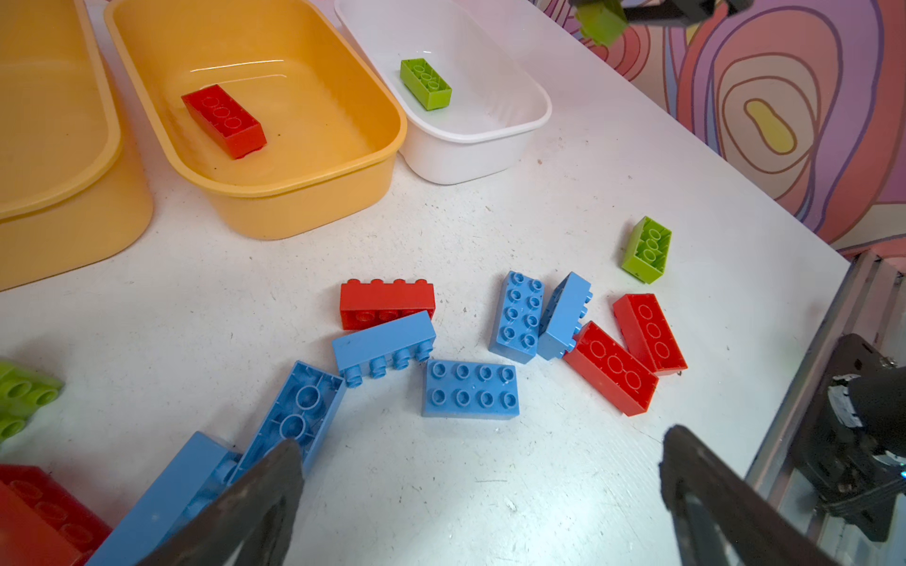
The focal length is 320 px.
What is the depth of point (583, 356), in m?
0.238
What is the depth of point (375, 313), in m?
0.227
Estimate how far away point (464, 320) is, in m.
0.257
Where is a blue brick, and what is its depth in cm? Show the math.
Position in the image: (470, 390)
Edges: (423, 387), (518, 391)
Apparent span = √((518 − 423)² + (391 − 387)²) = 95 px
Actual span ≈ 6.5 cm
Depth = focal length × actual span ÷ apparent span = 320 × 6.5 ÷ 95 = 21.9 cm
